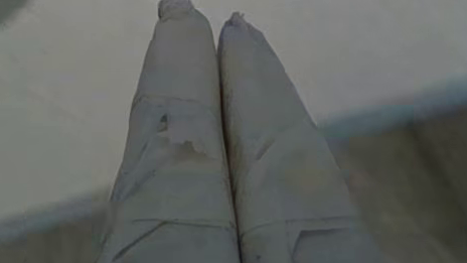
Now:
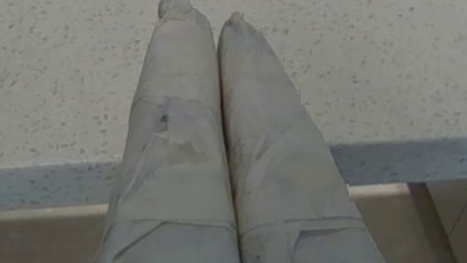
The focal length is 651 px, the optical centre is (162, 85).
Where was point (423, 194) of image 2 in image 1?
hidden
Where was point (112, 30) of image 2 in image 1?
[90, 77]
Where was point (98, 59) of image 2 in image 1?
[86, 104]
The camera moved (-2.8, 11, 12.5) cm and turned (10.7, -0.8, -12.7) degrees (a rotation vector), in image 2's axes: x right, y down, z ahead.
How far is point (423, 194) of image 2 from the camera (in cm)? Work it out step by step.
In image 1: hidden, so can't triangulate
Depth ≈ 131.0 cm
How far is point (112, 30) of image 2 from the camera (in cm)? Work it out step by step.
In image 1: (90, 77)
Lens distortion: small
Corrected for the turn = (90, 77) rotated by (-10.7, 0.8, 12.7) degrees = (88, 184)
Shift in y = 184 − 30 = 154 px
Pixels from centre = 184 − 85 = 99 px
Depth = (focal length × move down − pixels from centre × move ahead) / shift = (651 × 11 − 99 × 12.5) / 154 = (7161 − 1237.5) / 154 = 5923.5 / 154 = 38.5 cm
